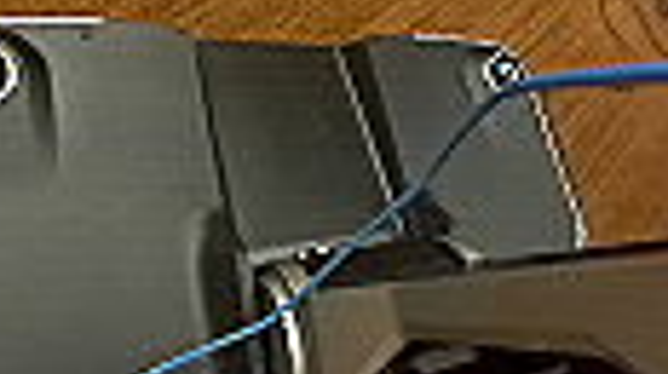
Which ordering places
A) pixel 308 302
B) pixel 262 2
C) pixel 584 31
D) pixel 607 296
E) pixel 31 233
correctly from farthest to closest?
pixel 584 31 > pixel 262 2 > pixel 31 233 > pixel 308 302 > pixel 607 296

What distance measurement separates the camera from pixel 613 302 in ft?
0.592

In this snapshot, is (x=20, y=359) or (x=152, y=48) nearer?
(x=20, y=359)

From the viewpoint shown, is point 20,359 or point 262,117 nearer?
point 20,359

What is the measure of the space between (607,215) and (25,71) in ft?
3.543

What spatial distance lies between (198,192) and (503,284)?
0.294 meters

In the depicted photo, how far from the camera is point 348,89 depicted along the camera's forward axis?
59.5 centimetres

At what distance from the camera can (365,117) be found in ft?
1.929

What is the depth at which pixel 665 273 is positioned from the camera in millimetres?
163

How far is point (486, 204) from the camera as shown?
58.5cm

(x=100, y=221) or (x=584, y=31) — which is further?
(x=584, y=31)

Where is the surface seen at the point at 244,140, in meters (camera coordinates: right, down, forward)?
(-0.086, -0.045, 0.505)

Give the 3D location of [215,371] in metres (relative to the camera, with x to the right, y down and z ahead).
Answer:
(-0.087, 0.137, 0.386)

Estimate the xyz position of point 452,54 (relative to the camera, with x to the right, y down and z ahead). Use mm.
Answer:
(144, -162, 639)

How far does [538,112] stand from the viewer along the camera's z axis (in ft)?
2.198

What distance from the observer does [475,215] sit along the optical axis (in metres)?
0.574

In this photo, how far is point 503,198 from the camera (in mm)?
599

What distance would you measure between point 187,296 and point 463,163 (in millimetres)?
339

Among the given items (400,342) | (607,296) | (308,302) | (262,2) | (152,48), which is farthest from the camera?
(262,2)

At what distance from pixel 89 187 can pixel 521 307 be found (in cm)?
34.9

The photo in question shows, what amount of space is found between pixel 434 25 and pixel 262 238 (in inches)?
27.79

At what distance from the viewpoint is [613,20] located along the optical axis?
125.6cm

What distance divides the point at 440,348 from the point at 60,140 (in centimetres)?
34.1
